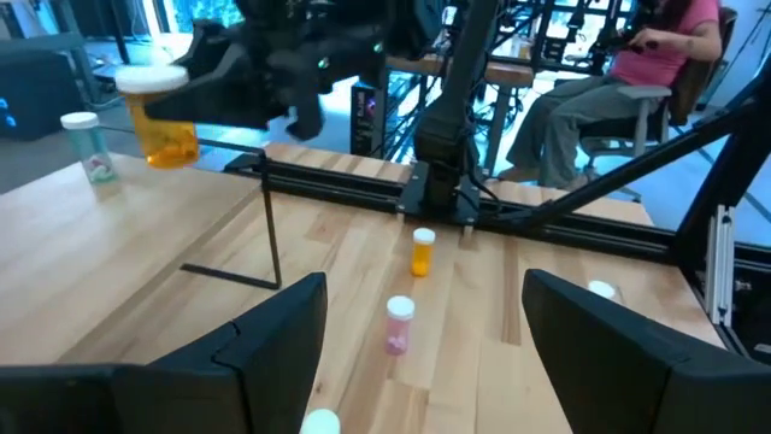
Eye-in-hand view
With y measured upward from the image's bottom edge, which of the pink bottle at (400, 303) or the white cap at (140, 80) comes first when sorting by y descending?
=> the white cap
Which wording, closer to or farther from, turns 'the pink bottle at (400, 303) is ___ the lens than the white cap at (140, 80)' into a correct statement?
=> farther from
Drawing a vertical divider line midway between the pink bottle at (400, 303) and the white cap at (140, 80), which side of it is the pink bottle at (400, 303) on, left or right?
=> right
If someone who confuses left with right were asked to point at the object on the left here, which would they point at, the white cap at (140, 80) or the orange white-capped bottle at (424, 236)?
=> the orange white-capped bottle
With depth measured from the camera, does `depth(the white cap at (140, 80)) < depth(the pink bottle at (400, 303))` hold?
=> yes
